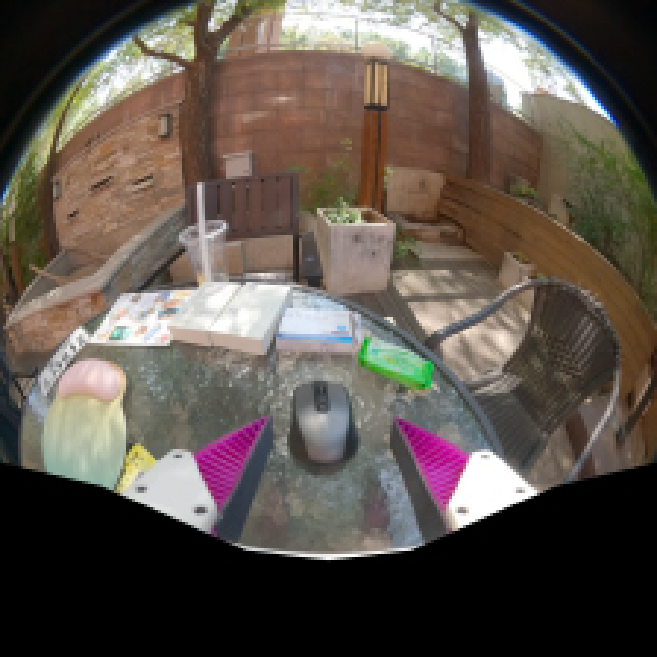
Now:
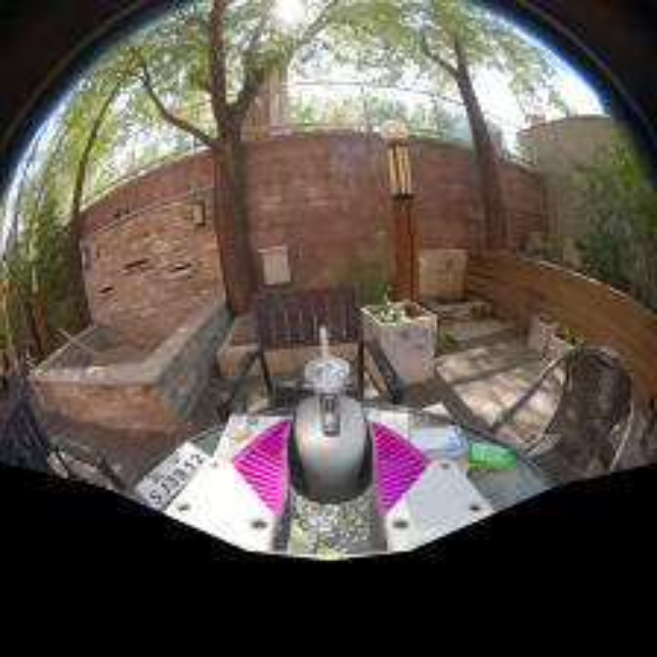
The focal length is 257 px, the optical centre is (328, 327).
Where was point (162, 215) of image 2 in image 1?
[130, 133]
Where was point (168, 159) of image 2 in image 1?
[144, 84]
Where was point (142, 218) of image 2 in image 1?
[110, 140]
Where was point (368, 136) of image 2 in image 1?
[352, 56]
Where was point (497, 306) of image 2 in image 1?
[469, 235]
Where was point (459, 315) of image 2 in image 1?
[426, 235]
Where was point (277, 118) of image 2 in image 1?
[260, 41]
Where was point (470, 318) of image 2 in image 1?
[439, 240]
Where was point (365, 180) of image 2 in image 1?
[343, 94]
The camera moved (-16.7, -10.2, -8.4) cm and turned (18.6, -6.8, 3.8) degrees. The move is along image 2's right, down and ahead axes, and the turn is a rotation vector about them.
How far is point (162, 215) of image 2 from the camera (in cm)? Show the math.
Same point in image 1: (130, 133)
Lens distortion: too large to triangulate
Depth by eye ~ 249.9 cm
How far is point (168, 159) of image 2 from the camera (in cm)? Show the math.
Same point in image 1: (144, 84)
Lens distortion: too large to triangulate
Depth by eye ~ 246.1 cm
